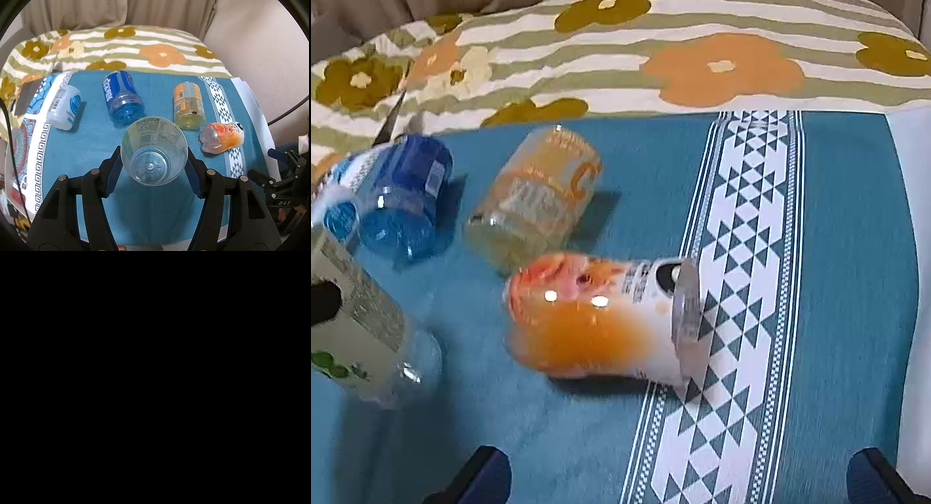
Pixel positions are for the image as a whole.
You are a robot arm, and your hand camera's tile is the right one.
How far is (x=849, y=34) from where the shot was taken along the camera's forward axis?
693 mm

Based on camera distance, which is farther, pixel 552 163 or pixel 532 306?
pixel 552 163

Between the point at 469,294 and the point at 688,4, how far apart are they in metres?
0.887

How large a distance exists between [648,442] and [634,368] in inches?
1.77

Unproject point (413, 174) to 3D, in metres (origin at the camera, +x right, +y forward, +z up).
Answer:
(-0.154, 0.269, 0.063)

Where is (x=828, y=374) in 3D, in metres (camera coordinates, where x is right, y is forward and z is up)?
(0.101, 0.171, -0.057)

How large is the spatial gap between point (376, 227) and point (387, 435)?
0.144 m

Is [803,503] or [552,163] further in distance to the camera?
[552,163]

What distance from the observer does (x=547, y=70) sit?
801 millimetres

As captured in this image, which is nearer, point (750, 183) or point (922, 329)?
point (922, 329)

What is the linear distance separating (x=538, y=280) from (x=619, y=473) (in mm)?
97

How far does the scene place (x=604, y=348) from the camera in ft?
0.522

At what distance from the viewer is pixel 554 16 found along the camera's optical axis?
961mm

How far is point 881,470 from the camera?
0.239 ft

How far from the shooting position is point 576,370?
0.563 feet

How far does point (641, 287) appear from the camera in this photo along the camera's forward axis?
159 mm

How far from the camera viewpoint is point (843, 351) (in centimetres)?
17.5
